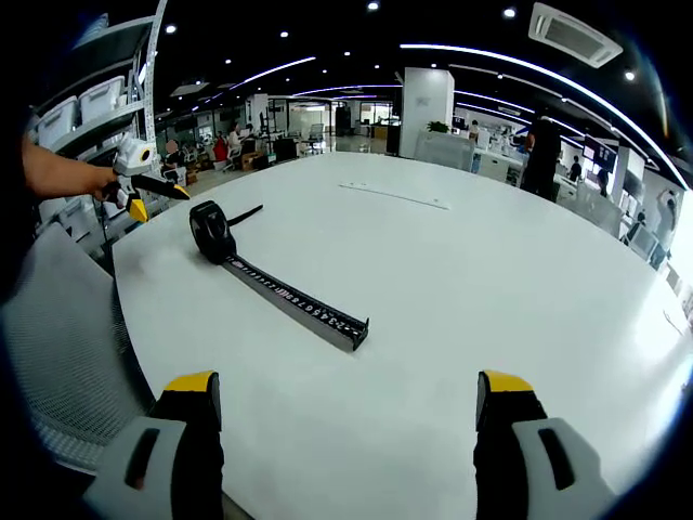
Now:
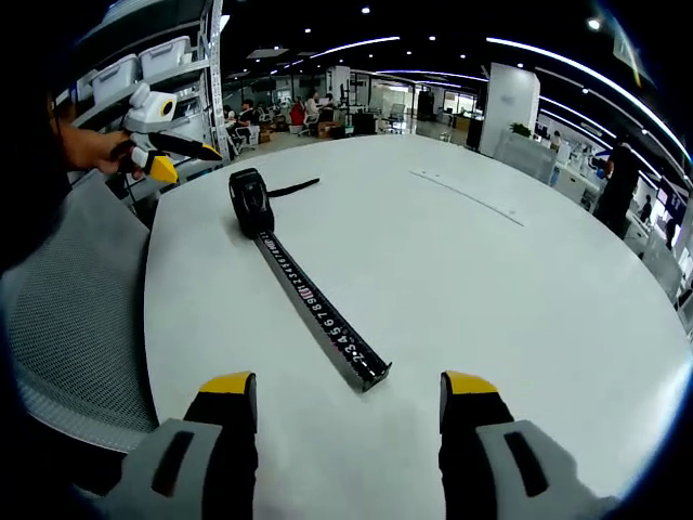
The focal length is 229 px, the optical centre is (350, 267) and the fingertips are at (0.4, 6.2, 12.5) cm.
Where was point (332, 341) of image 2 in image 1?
[318, 319]
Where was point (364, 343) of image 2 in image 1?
[342, 314]
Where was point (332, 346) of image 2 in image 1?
[318, 323]
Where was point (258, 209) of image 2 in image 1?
[221, 236]
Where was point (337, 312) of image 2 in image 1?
[313, 299]
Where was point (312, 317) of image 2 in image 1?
[294, 308]
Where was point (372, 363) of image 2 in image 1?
[353, 326]
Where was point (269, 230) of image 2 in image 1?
[233, 253]
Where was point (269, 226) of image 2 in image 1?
[232, 250]
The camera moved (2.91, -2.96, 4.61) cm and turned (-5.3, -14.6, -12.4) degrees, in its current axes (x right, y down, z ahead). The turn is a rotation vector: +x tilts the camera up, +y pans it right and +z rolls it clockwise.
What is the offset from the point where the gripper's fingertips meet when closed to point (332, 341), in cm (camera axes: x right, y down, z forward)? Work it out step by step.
Match in image 1: (318, 319)
Lens distortion: small
With the camera's turn undone = (318, 319) rotated by (5.3, 14.6, 12.4) degrees = (368, 295)
Disparity in y = 295 - 341 = -46 px
Pixels from centre = 295 - 267 = 28 px
Depth = (focal length × move down - pixels from centre × move ahead) / disparity = (229 × (-2.96) - 28 × 4.61) / (-46) = (-677.84 - 129.08) / (-46) = -806.92 / (-46) = 17.5 cm
Right of the camera ≈ -1.4 cm
Down from the camera ≈ 5.9 cm
From the fingertips = (right, down, depth) - fingertips = (-1.4, 5.9, 17.5) - (0.4, 6.2, 12.5) = (-1.8, -0.3, 5.0) cm
Is that point where the fingertips would close? no
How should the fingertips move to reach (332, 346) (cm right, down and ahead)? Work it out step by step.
Match in image 1: (318, 323)
Lens distortion: small
With the camera's turn undone = (318, 323) rotated by (5.3, 14.6, 12.4) degrees = (368, 299)
Disparity in y = 299 - 346 = -47 px
Pixels from centre = 299 - 267 = 32 px
Depth = (focal length × move down - pixels from centre × move ahead) / disparity = (229 × (-2.96) - 32 × 4.61) / (-47) = (-677.84 - 147.52) / (-47) = -825.36 / (-47) = 17.6 cm
Right of the camera ≈ -1.4 cm
Down from the camera ≈ 6.3 cm
From the fingertips = (right, down, depth) - fingertips = (-1.4, 6.3, 17.6) - (0.4, 6.2, 12.5) = (-1.8, 0.1, 5.1) cm
Is that point where the fingertips would close? no
